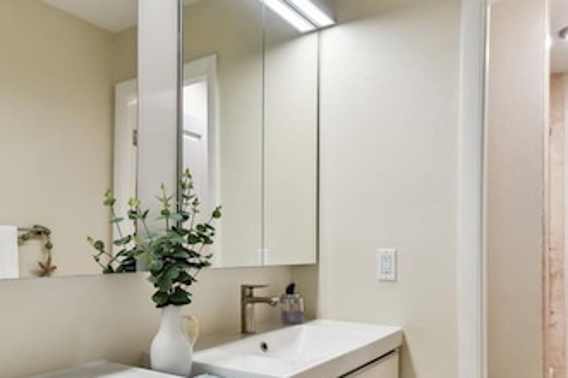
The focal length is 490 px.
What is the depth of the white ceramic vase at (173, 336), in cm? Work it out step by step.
Endpoints: (179, 306), (169, 374)
Actual span ≈ 18.0 cm
Apparent span = sqrt((179 - 169)^2 + (374 - 306)^2) = 69 px
Distance = focal length * actual span / apparent span = 490 * 18.0 / 69 = 127.8 cm
